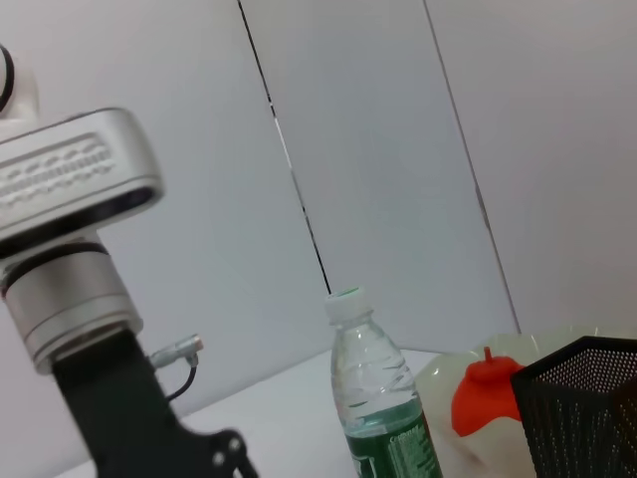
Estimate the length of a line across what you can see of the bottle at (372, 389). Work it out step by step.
Physical span ~ 5.8 cm
Endpoints: (335, 401), (413, 378)
Apparent span = sqrt((413 - 335)**2 + (401 - 378)**2) = 81 px
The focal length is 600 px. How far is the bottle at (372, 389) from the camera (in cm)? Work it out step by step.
Depth = focal length * physical span / apparent span = 600 * 5.8 / 81 = 43.0 cm
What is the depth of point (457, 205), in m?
0.705
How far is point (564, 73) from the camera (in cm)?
53.9
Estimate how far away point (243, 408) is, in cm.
83.9
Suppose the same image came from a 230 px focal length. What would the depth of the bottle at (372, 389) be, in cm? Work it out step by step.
Depth = focal length * physical span / apparent span = 230 * 5.8 / 81 = 16.5 cm
